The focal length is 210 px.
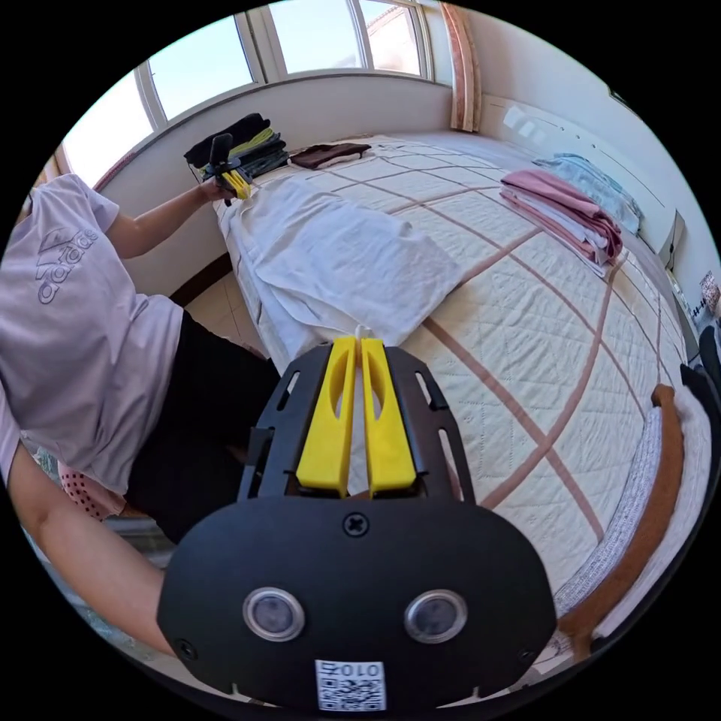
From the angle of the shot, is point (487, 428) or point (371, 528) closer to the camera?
point (371, 528)

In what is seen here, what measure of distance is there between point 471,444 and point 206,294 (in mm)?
1730

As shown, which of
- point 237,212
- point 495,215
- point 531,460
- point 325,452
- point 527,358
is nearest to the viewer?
point 325,452

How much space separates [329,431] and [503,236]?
38.6cm

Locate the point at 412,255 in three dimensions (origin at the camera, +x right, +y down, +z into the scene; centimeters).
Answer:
(6.0, -12.8, 21.8)

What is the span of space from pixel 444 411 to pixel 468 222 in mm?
357

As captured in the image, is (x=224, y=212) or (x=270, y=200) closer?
(x=270, y=200)

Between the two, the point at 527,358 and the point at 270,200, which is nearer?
the point at 527,358

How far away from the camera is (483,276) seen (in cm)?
21.8

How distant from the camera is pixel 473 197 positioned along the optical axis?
0.325 metres

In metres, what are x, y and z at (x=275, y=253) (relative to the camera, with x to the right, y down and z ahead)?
(-0.133, -0.177, 0.285)

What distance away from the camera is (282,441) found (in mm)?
68

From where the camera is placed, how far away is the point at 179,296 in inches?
45.23

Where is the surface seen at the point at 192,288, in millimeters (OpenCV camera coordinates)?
(-1223, -577, 1180)

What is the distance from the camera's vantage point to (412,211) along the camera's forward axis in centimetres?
29.7

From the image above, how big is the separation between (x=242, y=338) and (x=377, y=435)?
3.733ft

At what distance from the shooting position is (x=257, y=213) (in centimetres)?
37.4

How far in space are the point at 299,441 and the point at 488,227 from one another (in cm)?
40.6

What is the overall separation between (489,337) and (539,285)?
0.142 metres

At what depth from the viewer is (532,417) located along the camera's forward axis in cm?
14.8

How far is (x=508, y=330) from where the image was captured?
7.26 inches

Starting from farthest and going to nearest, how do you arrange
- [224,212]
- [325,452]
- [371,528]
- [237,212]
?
[224,212], [237,212], [325,452], [371,528]

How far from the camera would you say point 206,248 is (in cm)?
105.5
